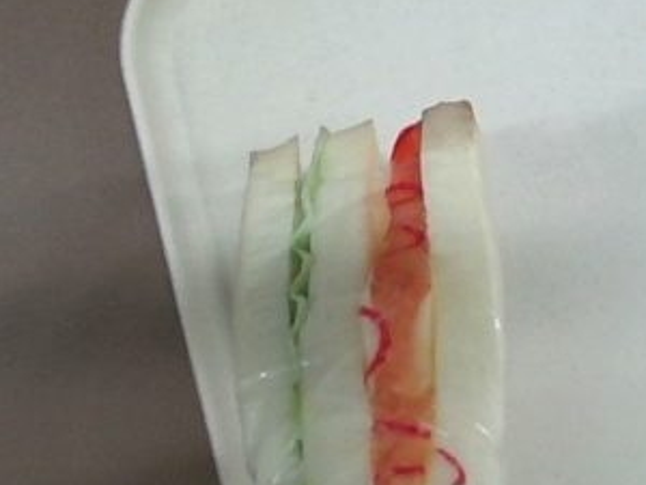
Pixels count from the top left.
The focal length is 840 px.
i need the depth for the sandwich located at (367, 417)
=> about 14.4 centimeters
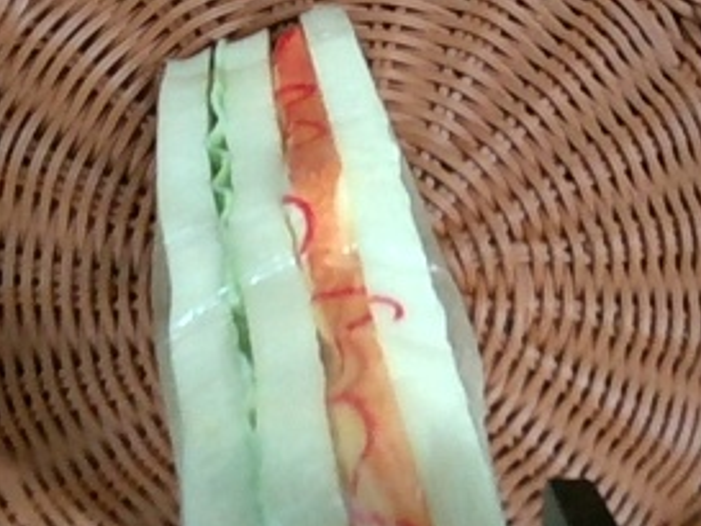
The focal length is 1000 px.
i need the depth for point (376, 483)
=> about 16.1 centimeters
